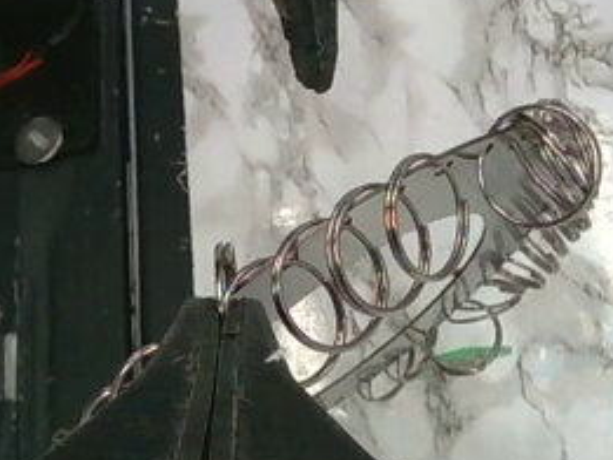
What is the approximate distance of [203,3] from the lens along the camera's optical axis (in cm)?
53.1

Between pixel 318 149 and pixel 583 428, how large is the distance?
184 mm

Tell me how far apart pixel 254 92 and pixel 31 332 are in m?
0.173

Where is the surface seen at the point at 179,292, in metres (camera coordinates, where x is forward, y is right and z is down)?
(0.466, -0.064, 0.031)

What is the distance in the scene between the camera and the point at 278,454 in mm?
85

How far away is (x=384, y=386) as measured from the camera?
41.5cm

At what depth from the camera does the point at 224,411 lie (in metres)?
0.096

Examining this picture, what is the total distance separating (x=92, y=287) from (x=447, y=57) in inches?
8.60

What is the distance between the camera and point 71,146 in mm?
511

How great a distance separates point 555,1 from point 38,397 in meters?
0.328

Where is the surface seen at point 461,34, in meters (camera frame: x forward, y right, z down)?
(0.473, 0.079, -0.101)

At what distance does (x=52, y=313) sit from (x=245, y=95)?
0.508 feet

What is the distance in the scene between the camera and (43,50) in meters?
0.538

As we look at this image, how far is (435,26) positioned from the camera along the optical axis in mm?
479

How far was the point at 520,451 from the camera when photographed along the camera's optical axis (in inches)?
15.34

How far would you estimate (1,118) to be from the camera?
534mm

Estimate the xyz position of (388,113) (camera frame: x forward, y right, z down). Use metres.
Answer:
(0.468, 0.041, -0.059)
